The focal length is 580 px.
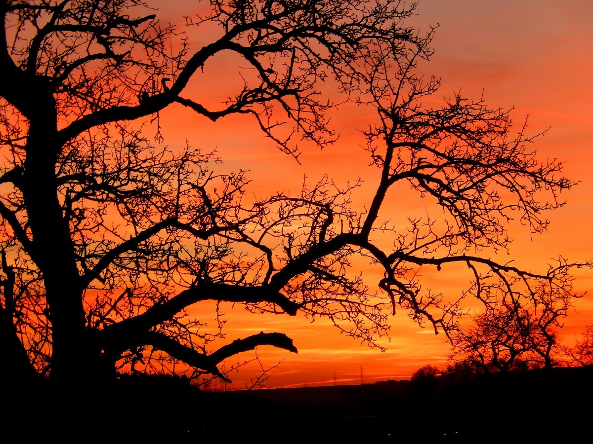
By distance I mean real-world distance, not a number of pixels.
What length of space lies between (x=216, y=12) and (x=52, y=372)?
5.04 m

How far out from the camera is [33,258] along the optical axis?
7.14 m

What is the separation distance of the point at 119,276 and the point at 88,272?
1.50 feet

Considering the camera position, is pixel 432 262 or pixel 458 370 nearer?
pixel 432 262

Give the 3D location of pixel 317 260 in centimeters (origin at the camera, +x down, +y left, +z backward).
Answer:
(50, -28, -765)

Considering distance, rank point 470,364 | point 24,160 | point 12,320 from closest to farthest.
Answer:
1. point 12,320
2. point 24,160
3. point 470,364

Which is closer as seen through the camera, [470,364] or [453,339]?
[453,339]

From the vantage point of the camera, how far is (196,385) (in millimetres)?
7629

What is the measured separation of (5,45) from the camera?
664 cm

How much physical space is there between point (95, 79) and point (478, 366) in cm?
2876

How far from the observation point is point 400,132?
25.0 feet

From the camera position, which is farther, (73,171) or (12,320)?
(73,171)

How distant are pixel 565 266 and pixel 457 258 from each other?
63.9 inches

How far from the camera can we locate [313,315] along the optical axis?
297 inches

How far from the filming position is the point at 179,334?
25.6 feet

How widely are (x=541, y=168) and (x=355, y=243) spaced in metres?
2.91

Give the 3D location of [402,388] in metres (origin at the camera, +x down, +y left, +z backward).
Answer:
(22.17, -14.07, -77.44)

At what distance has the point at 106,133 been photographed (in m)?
8.42

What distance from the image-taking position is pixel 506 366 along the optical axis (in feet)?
71.5

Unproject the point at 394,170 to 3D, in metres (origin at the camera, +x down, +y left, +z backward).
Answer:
(-0.67, -1.28, -7.56)

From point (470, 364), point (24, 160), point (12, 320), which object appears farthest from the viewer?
point (470, 364)

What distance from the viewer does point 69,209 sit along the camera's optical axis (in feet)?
24.9

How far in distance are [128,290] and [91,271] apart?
2.27 ft
